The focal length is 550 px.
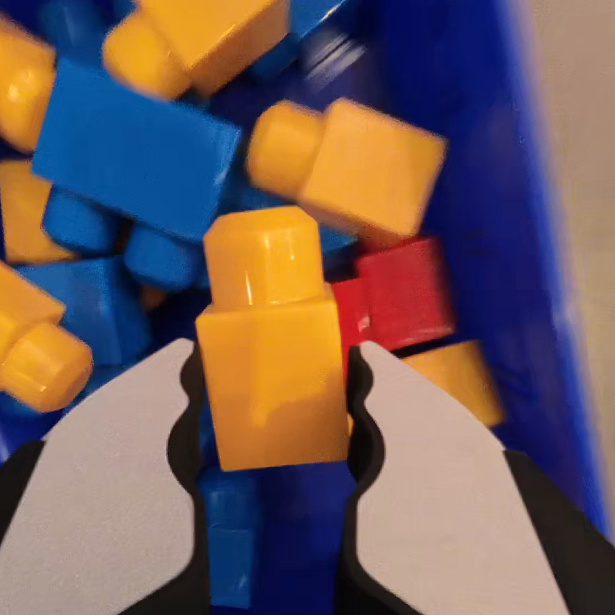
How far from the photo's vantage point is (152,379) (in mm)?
108

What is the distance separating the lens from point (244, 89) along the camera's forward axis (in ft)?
0.80

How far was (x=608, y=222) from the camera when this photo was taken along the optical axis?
0.24 meters

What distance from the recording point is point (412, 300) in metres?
0.21

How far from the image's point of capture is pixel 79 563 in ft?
0.22

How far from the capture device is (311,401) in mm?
124

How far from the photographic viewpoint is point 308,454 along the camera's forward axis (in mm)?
126
